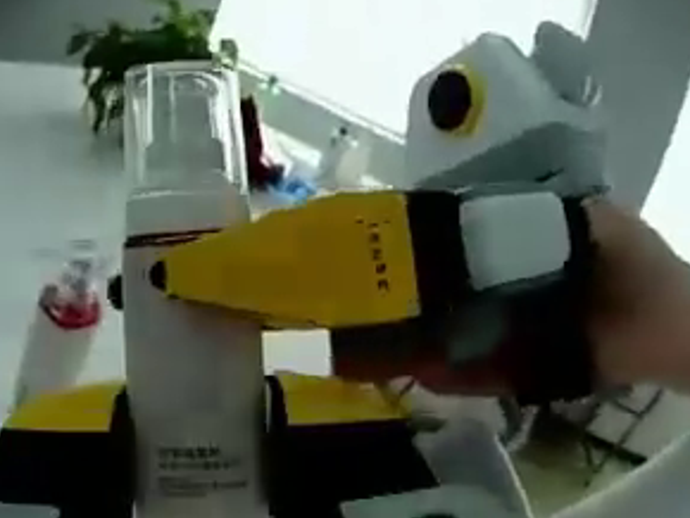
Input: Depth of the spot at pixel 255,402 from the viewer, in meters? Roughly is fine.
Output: The spot at pixel 255,402 sits about 0.1 meters away.
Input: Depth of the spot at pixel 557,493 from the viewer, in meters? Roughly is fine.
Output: The spot at pixel 557,493 sits about 1.9 meters away.
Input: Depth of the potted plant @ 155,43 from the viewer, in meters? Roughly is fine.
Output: The potted plant @ 155,43 sits about 0.9 meters away.
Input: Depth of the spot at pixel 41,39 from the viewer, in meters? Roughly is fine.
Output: The spot at pixel 41,39 sits about 2.4 meters away.
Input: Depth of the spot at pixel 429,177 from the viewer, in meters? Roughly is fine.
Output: The spot at pixel 429,177 sits about 0.2 meters away.
